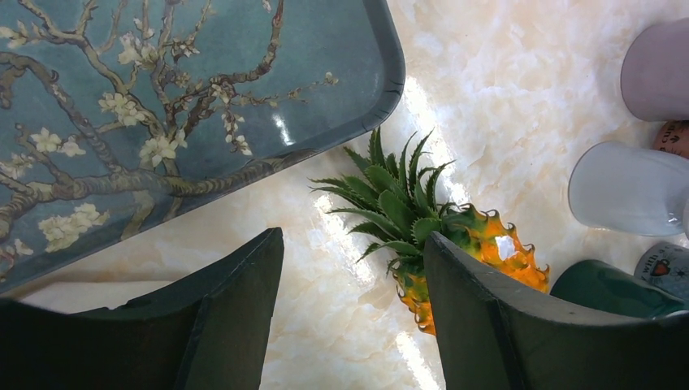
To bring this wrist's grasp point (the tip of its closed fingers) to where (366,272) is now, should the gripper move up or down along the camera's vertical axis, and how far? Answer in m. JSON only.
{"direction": "down", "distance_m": 0.048}

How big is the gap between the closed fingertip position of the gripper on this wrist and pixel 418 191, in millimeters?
96

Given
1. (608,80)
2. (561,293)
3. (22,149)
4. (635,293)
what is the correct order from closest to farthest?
1. (22,149)
2. (635,293)
3. (608,80)
4. (561,293)

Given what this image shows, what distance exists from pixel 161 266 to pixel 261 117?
135mm

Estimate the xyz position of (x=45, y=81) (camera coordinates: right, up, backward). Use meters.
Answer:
(-0.191, 0.071, -0.218)

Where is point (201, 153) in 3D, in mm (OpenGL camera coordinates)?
(-106, 30, -249)

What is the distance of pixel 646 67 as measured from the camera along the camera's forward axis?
30.3cm

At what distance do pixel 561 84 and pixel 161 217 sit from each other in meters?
0.349

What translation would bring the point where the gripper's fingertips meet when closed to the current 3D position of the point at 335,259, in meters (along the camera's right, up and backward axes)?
(-0.012, -0.035, -0.146)

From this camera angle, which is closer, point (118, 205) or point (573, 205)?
point (118, 205)

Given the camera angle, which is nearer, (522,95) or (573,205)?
(522,95)

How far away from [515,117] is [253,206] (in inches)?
9.28

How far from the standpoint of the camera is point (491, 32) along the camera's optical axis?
0.286 meters

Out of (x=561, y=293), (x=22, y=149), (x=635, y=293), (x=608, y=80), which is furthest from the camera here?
(x=561, y=293)

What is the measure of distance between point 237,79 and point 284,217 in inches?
4.23

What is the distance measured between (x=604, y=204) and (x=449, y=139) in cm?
15.4

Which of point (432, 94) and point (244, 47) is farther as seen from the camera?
point (432, 94)

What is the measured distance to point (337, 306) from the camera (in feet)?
0.998

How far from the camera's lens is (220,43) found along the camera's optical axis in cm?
23.7

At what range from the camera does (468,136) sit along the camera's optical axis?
300 mm

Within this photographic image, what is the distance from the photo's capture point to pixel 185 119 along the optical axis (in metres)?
0.242

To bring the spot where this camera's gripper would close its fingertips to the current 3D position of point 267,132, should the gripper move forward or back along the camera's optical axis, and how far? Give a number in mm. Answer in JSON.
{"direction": "forward", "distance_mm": 108}

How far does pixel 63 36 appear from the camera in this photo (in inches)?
8.47

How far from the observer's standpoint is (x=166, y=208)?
0.824 feet

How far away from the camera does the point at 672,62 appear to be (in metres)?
0.285

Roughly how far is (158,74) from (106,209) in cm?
10.0

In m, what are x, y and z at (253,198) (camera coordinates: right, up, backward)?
(-0.074, -0.003, -0.269)
